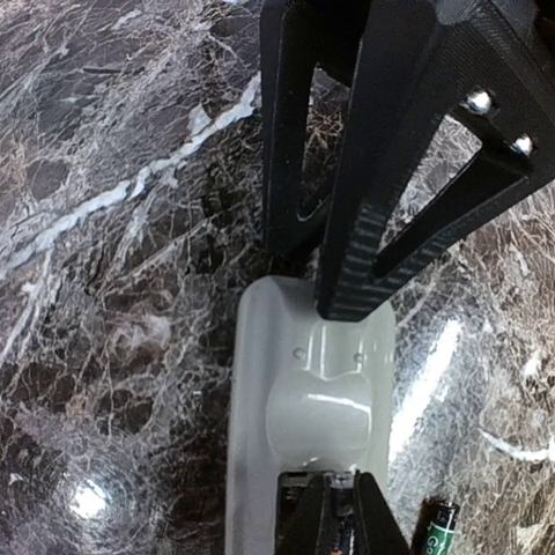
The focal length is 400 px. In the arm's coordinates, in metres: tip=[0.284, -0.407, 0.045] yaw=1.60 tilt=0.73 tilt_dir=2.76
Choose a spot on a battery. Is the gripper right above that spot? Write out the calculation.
Battery: pixel (439, 532)
Where the gripper would land: (312, 465)
Gap right in the picture ≈ 0.044 m
Gap up in the picture ≈ -0.030 m
Picture right, in the arm's axes = (cos(yaw), sin(yaw)) = (cos(1.60), sin(1.60)) = (-0.029, 1.000)
Picture up, in the arm's axes = (-sin(yaw), cos(yaw)) = (-1.000, -0.029)
Move = gap right · picture right + gap up · picture up = 0.044 · (-0.029, 1.000) + (-0.030) · (-1.000, -0.029) = (0.029, 0.045) m
New position = tip + move = (0.284, -0.407) + (0.029, 0.045) = (0.313, -0.362) m
Distance to move = √(0.029² + 0.045²) = 0.054 m
Lined up (within 0.02 m)? 0.054 ≥ 0.02, so no
